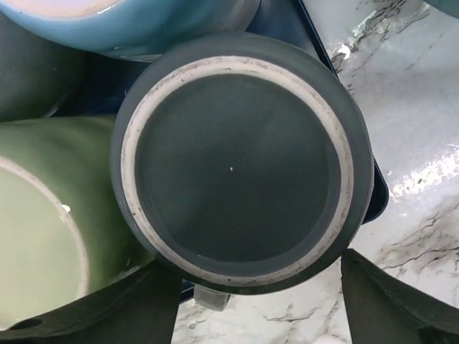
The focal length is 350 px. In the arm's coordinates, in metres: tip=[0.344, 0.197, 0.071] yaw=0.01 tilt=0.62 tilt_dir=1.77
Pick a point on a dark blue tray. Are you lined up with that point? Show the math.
Dark blue tray: at (283, 19)
Where the gripper would land, going straight down: (261, 259)
Offset right in the image: about 0.004 m
Offset up in the image: about 0.104 m
Image right, in the arm's axes = (cos(yaw), sin(yaw)) = (cos(0.01), sin(0.01)) = (1.000, 0.010)
Image up, in the arm's axes = (-sin(yaw), cos(yaw)) = (-0.010, 1.000)
Move = offset right * image right + offset up * image up = 0.004 * (1.000, 0.010) + 0.104 * (-0.010, 1.000) = (0.003, 0.104) m
New position = tip + move = (0.344, 0.197) + (0.003, 0.104) = (0.347, 0.301) m
Distance to move = sqrt(0.003^2 + 0.104^2) = 0.104 m
Lined up (within 0.02 m)? 0.104 >= 0.02, so no
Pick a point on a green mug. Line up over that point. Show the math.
Green mug: at (60, 241)
Where the gripper would land, going straight down: (261, 259)
Offset right in the image: about -0.062 m
Offset up in the image: about 0.018 m
Image right, in the arm's axes = (cos(yaw), sin(yaw)) = (cos(0.01), sin(0.01)) = (1.000, 0.010)
Image up, in the arm's axes = (-sin(yaw), cos(yaw)) = (-0.010, 1.000)
Move = offset right * image right + offset up * image up = -0.062 * (1.000, 0.010) + 0.018 * (-0.010, 1.000) = (-0.062, 0.017) m
New position = tip + move = (0.344, 0.197) + (-0.062, 0.017) = (0.282, 0.214) m
Distance to move = sqrt((-0.062)^2 + 0.017^2) = 0.064 m
Lined up before moving (within 0.02 m)? 0.064 >= 0.02, so no
